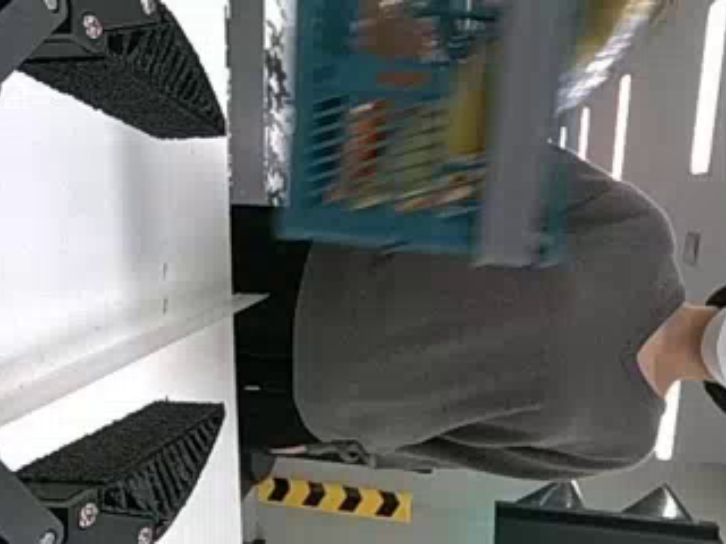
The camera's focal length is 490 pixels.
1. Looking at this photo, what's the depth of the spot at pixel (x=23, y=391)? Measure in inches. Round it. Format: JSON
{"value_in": 14}
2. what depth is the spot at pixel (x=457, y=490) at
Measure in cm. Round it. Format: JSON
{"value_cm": 251}
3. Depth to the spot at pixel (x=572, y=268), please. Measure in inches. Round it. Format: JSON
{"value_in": 25}
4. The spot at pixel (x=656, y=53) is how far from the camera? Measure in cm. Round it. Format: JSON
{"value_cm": 460}
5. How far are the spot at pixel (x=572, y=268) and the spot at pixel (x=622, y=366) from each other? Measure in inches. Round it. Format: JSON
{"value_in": 6}
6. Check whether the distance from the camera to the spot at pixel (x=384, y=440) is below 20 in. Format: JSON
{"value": false}
